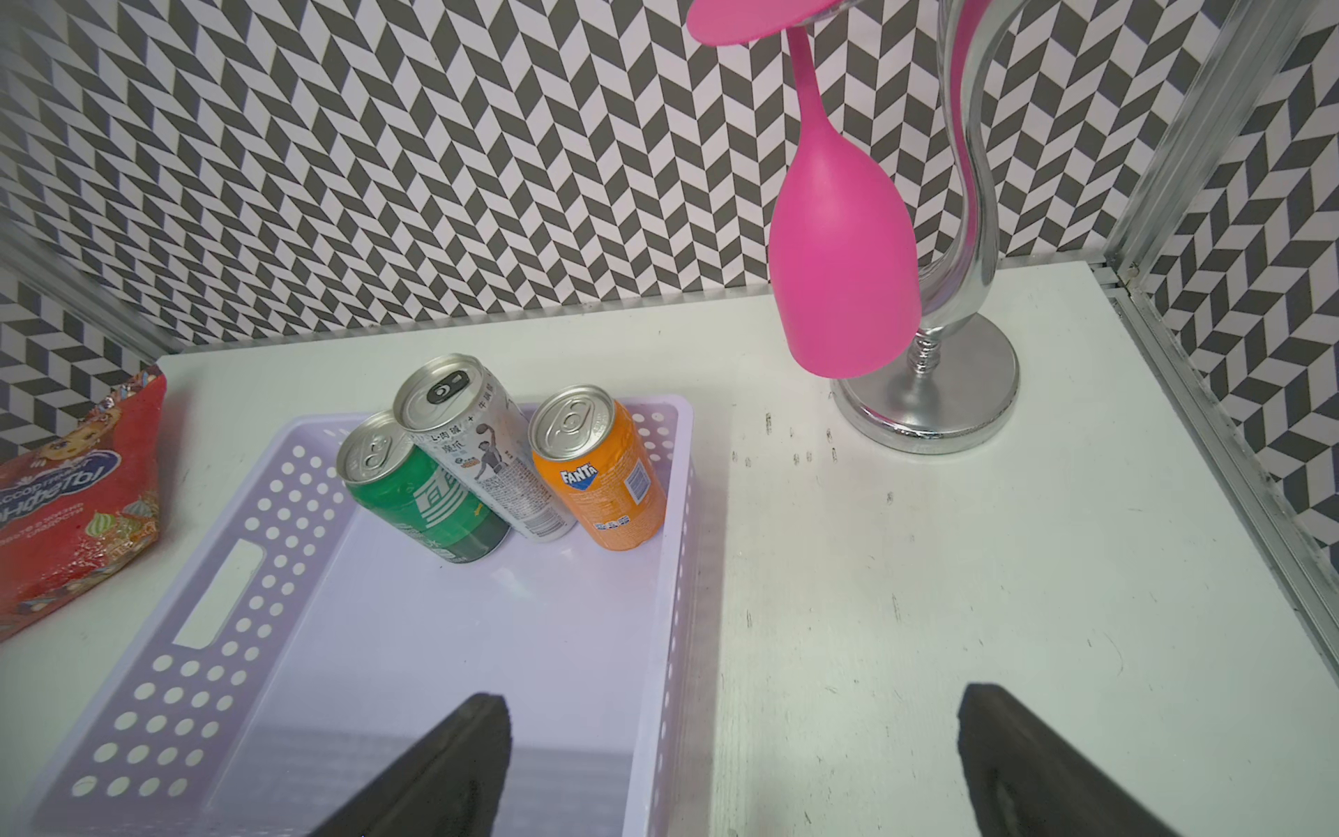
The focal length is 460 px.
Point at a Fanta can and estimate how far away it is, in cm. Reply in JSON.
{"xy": [602, 485], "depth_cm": 28.9}
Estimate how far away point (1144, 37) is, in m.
0.352
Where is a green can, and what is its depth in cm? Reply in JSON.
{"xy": [427, 507], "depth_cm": 31.1}
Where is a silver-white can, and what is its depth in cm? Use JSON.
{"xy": [501, 462], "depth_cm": 29.6}
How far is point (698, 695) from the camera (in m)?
0.297
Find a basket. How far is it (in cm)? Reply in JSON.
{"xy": [150, 688], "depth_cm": 29.5}
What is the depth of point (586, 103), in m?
0.400
